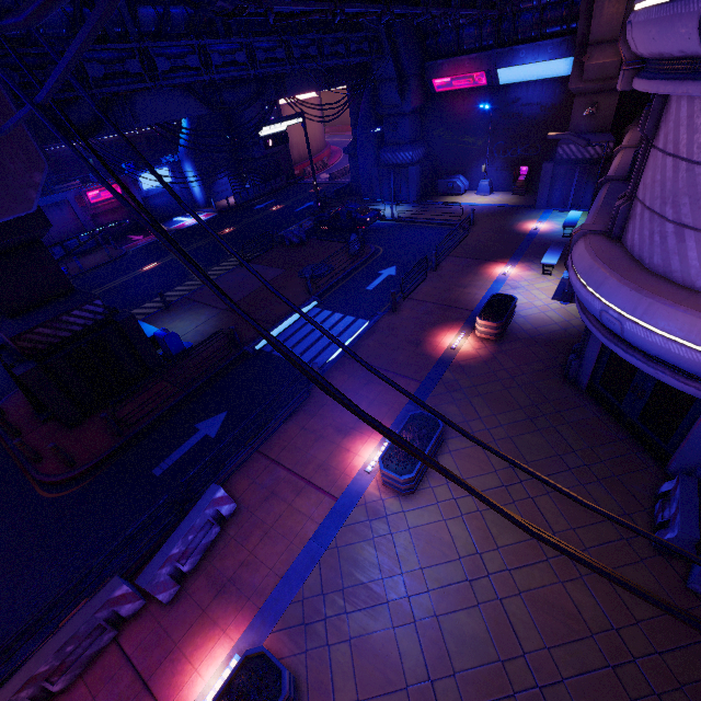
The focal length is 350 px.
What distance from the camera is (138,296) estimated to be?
22266mm

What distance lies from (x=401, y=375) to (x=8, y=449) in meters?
14.7

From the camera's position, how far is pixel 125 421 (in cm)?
1238

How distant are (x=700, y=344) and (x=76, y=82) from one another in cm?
869

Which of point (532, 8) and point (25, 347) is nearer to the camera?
point (25, 347)

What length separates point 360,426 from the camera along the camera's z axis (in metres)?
11.1

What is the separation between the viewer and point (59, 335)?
1252 centimetres

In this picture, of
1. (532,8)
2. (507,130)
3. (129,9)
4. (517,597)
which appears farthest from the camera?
(507,130)

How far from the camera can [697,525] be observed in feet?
22.4

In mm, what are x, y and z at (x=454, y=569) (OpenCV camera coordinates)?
(2248, 4746, 7613)

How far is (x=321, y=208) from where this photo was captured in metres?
30.1

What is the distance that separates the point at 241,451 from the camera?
36.1 ft

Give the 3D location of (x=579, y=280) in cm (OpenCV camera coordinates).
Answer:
(538, -163, 822)

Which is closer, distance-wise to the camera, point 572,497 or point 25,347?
point 572,497

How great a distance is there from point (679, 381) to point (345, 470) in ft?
25.3

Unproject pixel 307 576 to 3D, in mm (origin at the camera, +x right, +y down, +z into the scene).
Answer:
(-975, 5097, 7898)

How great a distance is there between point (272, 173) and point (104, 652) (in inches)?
1686

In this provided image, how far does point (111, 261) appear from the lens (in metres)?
28.5

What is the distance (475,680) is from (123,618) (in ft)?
24.3

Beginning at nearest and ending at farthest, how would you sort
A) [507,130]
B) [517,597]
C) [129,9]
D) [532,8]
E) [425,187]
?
[517,597] < [129,9] < [532,8] < [507,130] < [425,187]

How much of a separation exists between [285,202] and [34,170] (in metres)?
30.3

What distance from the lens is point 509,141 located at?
2561 centimetres

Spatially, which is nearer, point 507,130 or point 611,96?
point 611,96
